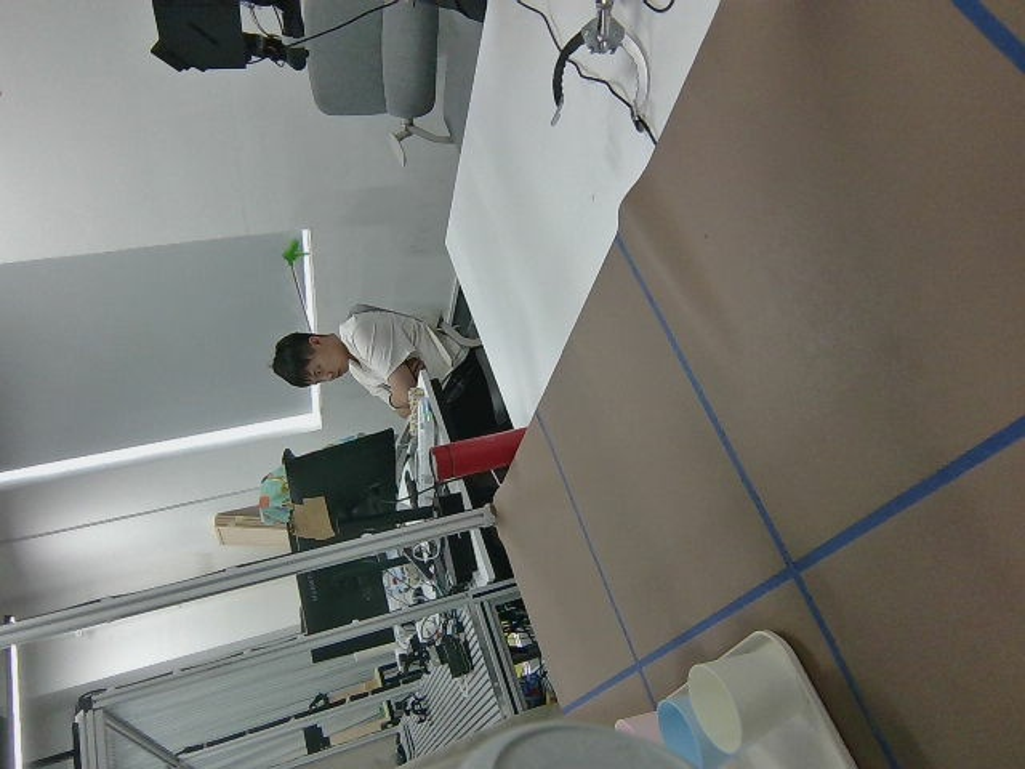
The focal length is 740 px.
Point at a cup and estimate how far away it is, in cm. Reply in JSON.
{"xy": [748, 692], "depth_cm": 62.6}
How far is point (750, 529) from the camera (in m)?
0.696
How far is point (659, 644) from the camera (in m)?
0.914
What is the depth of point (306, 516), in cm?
218.6
